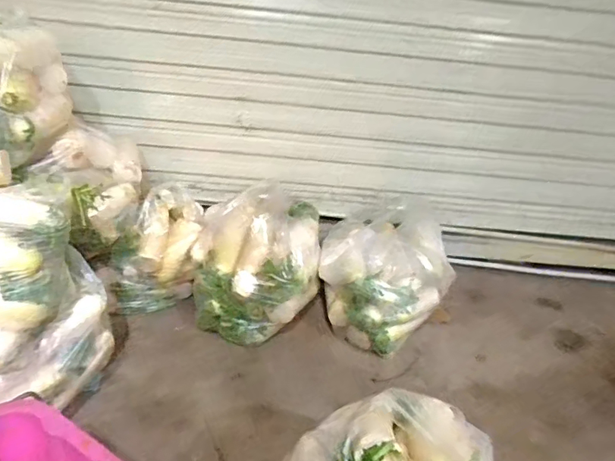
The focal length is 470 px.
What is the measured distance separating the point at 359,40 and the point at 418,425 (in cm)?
123.2

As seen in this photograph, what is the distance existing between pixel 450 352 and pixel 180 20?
138.7 centimetres

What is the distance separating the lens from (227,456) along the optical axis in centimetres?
104.0

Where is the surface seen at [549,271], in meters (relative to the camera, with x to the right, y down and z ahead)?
(0.883, 0.149, 1.802)

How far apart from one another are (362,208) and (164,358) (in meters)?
0.842

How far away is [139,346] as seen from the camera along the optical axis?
4.185 ft

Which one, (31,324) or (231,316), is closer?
(31,324)

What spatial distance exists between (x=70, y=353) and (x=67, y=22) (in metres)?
1.067

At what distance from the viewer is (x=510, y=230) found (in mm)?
1751

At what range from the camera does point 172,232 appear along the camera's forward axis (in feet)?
4.514

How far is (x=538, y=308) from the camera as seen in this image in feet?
5.909

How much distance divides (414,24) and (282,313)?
0.952 metres

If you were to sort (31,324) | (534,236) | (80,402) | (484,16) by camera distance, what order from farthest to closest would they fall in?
(534,236) → (484,16) → (80,402) → (31,324)

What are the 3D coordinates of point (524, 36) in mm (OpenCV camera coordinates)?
(564, -506, 1279)

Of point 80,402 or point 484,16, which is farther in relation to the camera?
point 484,16

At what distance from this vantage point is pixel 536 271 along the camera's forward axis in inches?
71.77

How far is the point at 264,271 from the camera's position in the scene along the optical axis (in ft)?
4.161

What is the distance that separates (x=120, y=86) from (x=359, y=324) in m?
1.114

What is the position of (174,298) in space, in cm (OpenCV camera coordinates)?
(-39.6, 20.1, 136.8)

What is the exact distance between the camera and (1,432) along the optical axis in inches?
26.18

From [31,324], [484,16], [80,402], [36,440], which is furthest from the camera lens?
[484,16]

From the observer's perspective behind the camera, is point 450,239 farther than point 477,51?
Yes

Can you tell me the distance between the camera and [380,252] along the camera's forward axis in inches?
52.95
